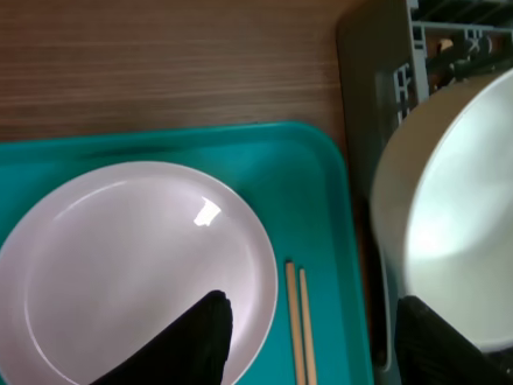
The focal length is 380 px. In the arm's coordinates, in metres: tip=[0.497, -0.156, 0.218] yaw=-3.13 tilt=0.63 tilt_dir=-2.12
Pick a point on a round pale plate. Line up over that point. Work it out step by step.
Round pale plate: at (143, 237)
Going straight down, the gripper lands at: (214, 235)
Gap right in the picture ≈ -0.050 m
Gap up in the picture ≈ 0.000 m
Picture right, in the arm's axes = (cos(yaw), sin(yaw)) = (cos(-3.13), sin(-3.13)) = (-1.000, -0.012)
Picture up, in the arm's axes = (-sin(yaw), cos(yaw)) = (0.012, -1.000)
Move = gap right × picture right + gap up × picture up = -0.050 × (-1.000, -0.012) + 0.000 × (0.012, -1.000) = (0.050, 0.001) m
Goal = tip + move = (0.497, -0.156) + (0.050, 0.001) = (0.547, -0.155) m
Length of the move = √(0.050² + 0.001²) = 0.050 m
Already lined up (within 0.02 m)? 0.050 ≥ 0.02, so no
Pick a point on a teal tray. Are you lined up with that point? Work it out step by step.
Teal tray: at (275, 161)
Going straight down, the gripper lands at: (214, 235)
Gap right in the picture ≈ 0.050 m
Gap up in the picture ≈ 0.059 m
Picture right, in the arm's axes = (cos(yaw), sin(yaw)) = (cos(-3.13), sin(-3.13)) = (-1.000, -0.012)
Picture up, in the arm's axes = (-sin(yaw), cos(yaw)) = (0.012, -1.000)
Move = gap right × picture right + gap up × picture up = 0.050 × (-1.000, -0.012) + 0.059 × (0.012, -1.000) = (-0.049, -0.060) m
Goal = tip + move = (0.497, -0.156) + (-0.049, -0.060) = (0.448, -0.216) m
Length of the move = √((-0.049)² + (-0.060)²) = 0.077 m
Lined up (within 0.02 m)? 0.077 ≥ 0.02, so no
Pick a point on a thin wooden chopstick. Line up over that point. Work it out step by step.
Thin wooden chopstick: at (304, 286)
Going straight down, the gripper lands at: (214, 235)
Gap right in the picture ≈ 0.075 m
Gap up in the picture ≈ -0.045 m
Picture right, in the arm's axes = (cos(yaw), sin(yaw)) = (cos(-3.13), sin(-3.13)) = (-1.000, -0.012)
Picture up, in the arm's axes = (-sin(yaw), cos(yaw)) = (0.012, -1.000)
Move = gap right × picture right + gap up × picture up = 0.075 × (-1.000, -0.012) + (-0.045) × (0.012, -1.000) = (-0.076, 0.044) m
Goal = tip + move = (0.497, -0.156) + (-0.076, 0.044) = (0.421, -0.112) m
Length of the move = √((-0.076)² + 0.044²) = 0.088 m
Already lined up (within 0.02 m)? 0.088 ≥ 0.02, so no
